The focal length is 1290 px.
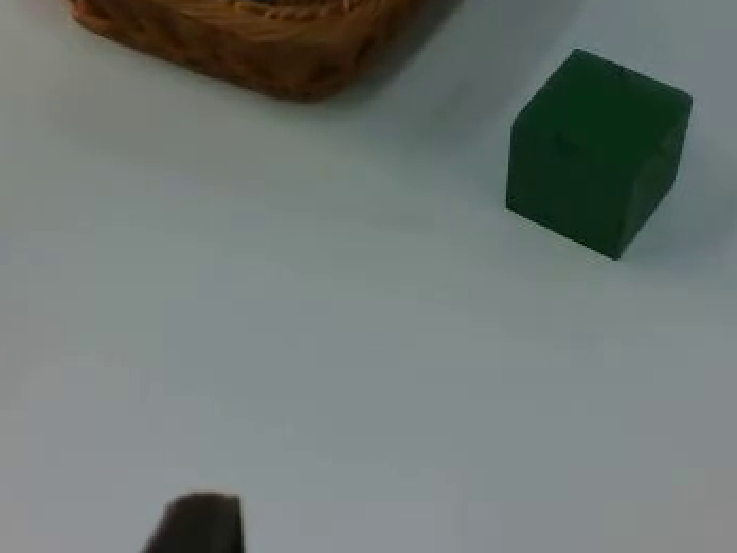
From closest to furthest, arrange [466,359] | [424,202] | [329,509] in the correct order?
[329,509] → [466,359] → [424,202]

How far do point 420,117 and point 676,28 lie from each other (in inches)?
4.94

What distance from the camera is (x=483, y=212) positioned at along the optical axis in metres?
0.515

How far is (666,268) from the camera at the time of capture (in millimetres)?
496

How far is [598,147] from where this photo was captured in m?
0.469

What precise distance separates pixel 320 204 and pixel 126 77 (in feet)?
0.392

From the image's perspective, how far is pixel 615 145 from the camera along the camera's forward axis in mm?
470

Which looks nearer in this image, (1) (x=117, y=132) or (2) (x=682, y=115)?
(2) (x=682, y=115)

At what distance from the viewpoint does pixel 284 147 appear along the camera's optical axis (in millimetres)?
540

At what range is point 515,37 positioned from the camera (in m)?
0.580

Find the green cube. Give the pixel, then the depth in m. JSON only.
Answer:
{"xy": [596, 153], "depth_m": 0.468}

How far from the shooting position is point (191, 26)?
52.4 centimetres

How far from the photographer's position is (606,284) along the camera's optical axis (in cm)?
49.1

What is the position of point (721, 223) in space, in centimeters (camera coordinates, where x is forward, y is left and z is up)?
(50.9, -13.6, 2.1)

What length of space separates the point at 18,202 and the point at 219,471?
0.157 m

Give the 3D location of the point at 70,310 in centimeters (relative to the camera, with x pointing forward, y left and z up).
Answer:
(48.9, 11.4, -1.3)

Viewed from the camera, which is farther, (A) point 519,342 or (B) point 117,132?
(B) point 117,132

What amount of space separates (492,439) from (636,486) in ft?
0.162

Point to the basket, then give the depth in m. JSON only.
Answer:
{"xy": [238, 15], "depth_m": 0.495}
